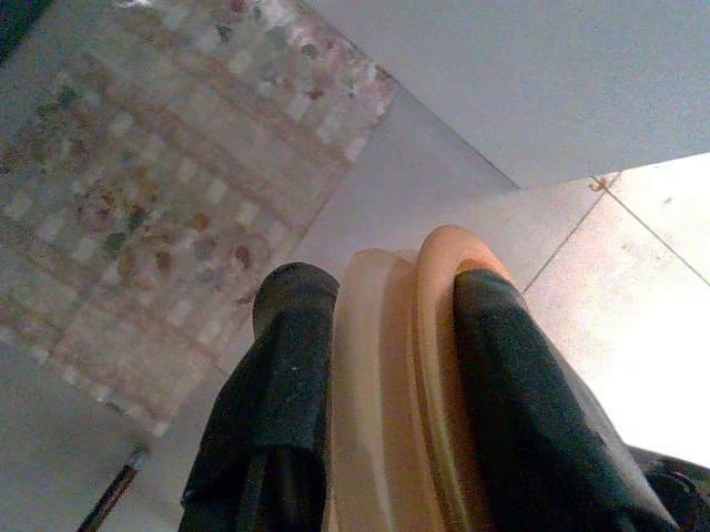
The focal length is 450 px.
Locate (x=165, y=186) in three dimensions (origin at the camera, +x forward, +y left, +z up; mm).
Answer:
(635, 279, 112)

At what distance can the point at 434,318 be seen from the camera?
2.93 inches

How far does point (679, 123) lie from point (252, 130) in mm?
503

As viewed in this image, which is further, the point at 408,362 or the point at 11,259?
the point at 11,259

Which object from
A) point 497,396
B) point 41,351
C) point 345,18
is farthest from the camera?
point 41,351

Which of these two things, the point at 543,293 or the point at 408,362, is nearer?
the point at 408,362

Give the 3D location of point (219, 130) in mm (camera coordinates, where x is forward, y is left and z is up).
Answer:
(633, 202, 192)

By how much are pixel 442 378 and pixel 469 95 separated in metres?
0.527

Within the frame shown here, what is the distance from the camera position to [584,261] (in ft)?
2.294

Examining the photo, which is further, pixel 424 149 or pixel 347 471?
pixel 424 149

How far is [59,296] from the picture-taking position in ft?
2.092

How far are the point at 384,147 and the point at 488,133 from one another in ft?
0.491

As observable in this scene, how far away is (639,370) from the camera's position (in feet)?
2.373

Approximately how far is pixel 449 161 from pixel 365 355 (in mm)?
631

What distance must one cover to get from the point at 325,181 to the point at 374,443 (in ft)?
2.003

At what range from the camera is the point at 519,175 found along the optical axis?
64.1 cm

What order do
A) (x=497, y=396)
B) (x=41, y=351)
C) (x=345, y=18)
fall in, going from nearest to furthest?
(x=497, y=396), (x=345, y=18), (x=41, y=351)

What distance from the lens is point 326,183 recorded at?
653 millimetres

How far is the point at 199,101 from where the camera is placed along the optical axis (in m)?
0.627

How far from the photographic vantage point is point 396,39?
532 mm

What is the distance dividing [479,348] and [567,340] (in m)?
0.720

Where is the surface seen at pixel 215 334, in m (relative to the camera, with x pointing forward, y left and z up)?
(0.662, 0.216, -0.103)

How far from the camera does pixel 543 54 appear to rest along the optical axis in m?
0.379
